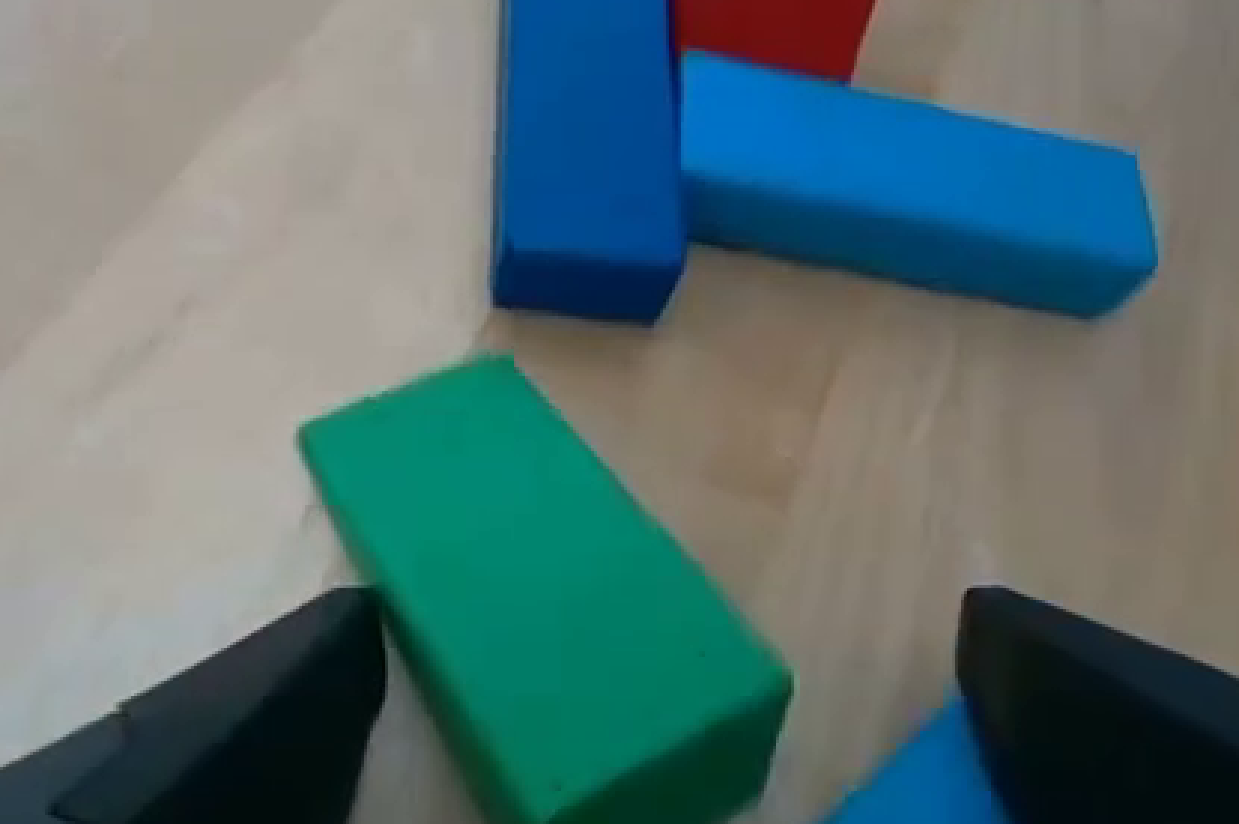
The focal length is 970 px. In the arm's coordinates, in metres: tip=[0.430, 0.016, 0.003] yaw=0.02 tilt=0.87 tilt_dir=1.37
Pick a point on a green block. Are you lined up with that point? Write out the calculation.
Green block: at (538, 625)
Going straight down, the gripper lands at: (657, 646)
Offset right in the picture ≈ -0.016 m
Offset up in the picture ≈ -0.002 m
Picture right, in the arm's axes = (cos(yaw), sin(yaw)) = (cos(0.02), sin(0.02)) = (1.000, 0.020)
Picture up, in the arm's axes = (-sin(yaw), cos(yaw)) = (-0.020, 1.000)
Move = offset right × picture right + offset up × picture up = -0.016 × (1.000, 0.020) + (-0.002) × (-0.020, 1.000) = (-0.016, -0.002) m
Target = tip + move = (0.430, 0.016) + (-0.016, -0.002) = (0.414, 0.014) m
Length of the move = √((-0.016)² + (-0.002)²) = 0.016 m
Lined up (within 0.02 m)? 0.016 < 0.02, so yes
